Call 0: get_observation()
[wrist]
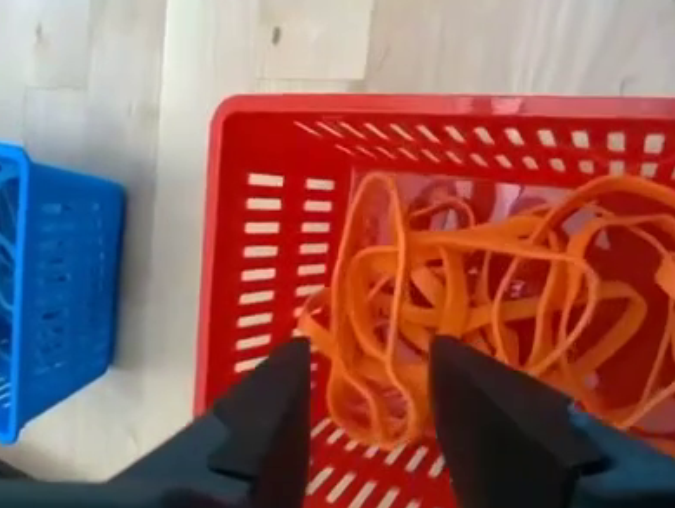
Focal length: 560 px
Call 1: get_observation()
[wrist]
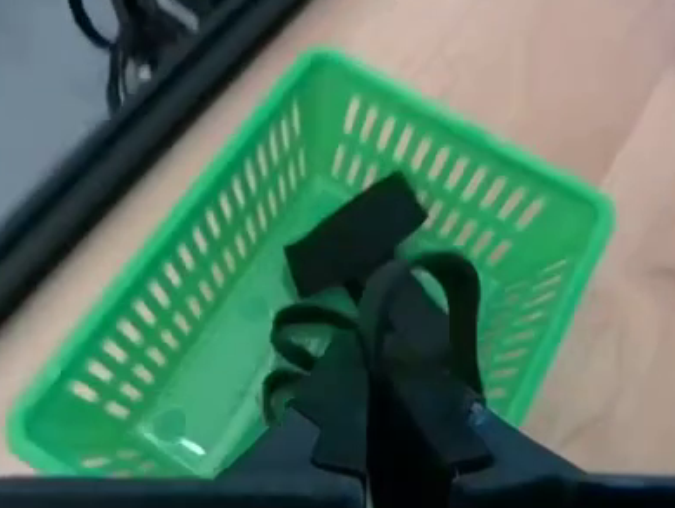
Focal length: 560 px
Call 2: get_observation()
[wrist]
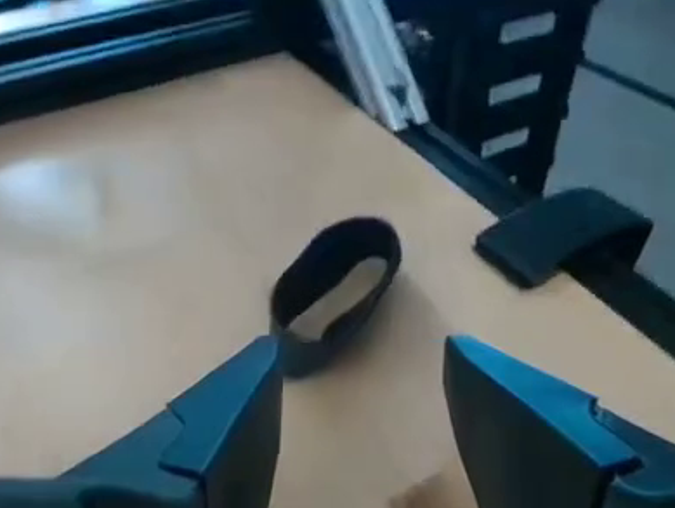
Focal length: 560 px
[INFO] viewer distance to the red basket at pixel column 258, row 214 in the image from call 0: 6.5 inches
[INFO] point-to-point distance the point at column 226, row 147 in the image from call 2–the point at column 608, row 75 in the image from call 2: 84.1 inches
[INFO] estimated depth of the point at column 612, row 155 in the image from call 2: 64.7 inches
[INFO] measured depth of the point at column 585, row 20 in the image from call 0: 6.3 inches
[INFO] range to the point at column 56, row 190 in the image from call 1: 8.1 inches
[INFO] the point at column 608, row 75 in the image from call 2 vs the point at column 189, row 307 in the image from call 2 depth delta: 73.4 inches
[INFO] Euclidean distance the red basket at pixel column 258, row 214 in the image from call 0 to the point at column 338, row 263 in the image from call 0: 1.4 inches
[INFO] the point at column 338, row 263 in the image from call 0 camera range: 7.4 inches
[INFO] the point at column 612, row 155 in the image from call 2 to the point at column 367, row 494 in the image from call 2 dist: 68.3 inches
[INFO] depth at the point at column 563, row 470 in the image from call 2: 2.6 inches
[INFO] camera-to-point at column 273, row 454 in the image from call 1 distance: 2.4 inches
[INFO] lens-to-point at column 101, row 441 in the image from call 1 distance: 6.3 inches
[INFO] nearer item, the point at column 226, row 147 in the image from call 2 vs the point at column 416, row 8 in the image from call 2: The point at column 226, row 147 in the image from call 2
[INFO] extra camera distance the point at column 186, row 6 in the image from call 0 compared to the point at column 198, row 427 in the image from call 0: 6.2 inches
